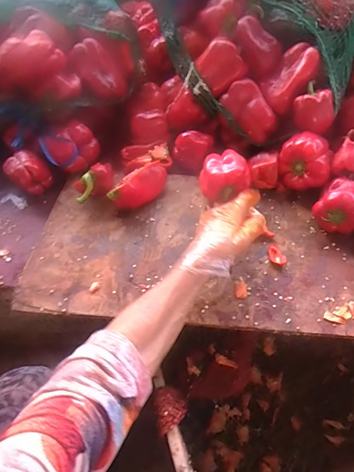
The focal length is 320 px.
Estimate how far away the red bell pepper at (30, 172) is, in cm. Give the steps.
Opposite edges: (8, 157), (50, 187)
Physical size ≈ 9.5 cm
Size in the image = √((50 - 8)² + (187 - 157)²) = 52 px
Distance = focal length · physical size / size in the image = 320 · 9.5 / 52 = 58.5 cm
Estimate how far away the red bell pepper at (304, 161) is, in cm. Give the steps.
Opposite edges: (304, 131), (303, 190)
Physical size ≈ 10.8 cm
Size in the image = √((304 - 303)² + (190 - 131)²) = 59 px
Distance = focal length · physical size / size in the image = 320 · 10.8 / 59 = 58.6 cm
